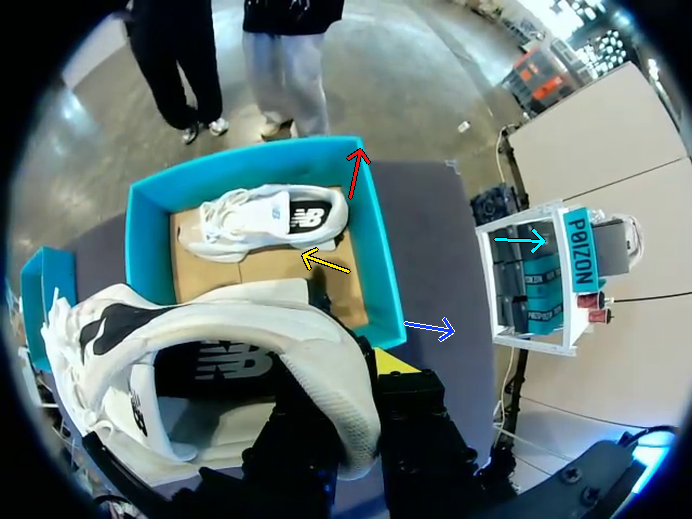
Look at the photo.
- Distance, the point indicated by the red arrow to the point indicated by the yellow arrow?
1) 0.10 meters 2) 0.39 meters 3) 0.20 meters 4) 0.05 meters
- 3
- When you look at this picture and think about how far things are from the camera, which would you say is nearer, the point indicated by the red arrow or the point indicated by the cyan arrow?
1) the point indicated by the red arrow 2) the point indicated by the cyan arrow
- 1
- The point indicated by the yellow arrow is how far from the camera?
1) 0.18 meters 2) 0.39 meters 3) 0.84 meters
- 2
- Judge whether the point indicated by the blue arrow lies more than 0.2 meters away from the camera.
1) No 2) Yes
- 2
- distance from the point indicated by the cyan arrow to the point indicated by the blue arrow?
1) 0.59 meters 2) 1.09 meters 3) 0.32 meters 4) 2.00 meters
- 2
